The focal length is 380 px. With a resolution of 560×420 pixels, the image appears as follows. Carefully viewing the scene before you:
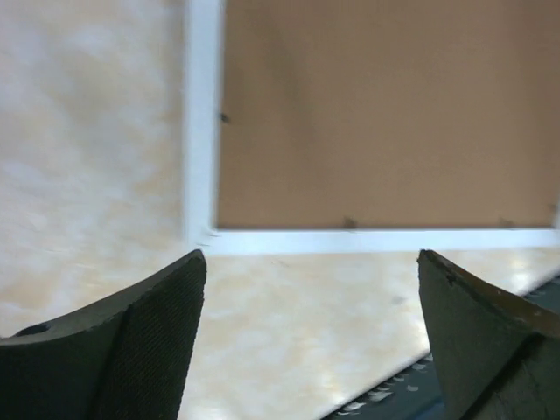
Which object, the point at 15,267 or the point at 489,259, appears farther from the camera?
the point at 489,259

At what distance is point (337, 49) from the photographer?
256 millimetres

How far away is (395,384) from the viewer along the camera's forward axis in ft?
1.216

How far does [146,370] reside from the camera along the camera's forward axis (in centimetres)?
9.7

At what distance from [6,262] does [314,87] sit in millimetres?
229

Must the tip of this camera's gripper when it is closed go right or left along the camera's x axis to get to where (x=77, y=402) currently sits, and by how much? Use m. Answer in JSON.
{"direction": "left", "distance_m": 0.049}

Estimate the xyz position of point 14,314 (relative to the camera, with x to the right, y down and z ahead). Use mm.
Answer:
(-175, 69, 263)

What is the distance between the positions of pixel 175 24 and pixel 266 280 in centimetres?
18.7

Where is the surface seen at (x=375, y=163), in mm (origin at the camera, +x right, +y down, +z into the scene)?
(75, -37, 290)

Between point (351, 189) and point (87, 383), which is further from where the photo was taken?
point (351, 189)

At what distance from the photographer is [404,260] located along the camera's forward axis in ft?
1.071

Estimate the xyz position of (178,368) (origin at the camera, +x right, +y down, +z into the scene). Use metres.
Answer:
(-0.031, 0.049, 0.120)

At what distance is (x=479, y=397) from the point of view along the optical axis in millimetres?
89

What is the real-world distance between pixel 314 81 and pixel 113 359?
22.2cm

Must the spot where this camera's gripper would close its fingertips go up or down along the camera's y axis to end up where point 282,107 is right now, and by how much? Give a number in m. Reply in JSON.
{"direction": "up", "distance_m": 0.090}

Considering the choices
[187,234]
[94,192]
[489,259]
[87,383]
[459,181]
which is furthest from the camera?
[489,259]

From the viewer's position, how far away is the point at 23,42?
21.7 centimetres

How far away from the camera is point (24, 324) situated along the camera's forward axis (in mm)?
267

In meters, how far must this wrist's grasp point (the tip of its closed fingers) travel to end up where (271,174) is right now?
0.134

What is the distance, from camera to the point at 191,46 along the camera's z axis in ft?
0.774

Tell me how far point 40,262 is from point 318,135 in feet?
0.664

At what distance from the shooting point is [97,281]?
26.9 cm

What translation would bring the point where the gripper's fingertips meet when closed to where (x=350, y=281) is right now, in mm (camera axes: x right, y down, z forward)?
(47, 42, 171)

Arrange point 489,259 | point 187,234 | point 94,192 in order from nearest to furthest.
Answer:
point 94,192 → point 187,234 → point 489,259

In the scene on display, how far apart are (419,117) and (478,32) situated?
0.078 metres

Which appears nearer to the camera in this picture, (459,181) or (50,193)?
(50,193)

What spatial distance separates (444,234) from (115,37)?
11.47 inches
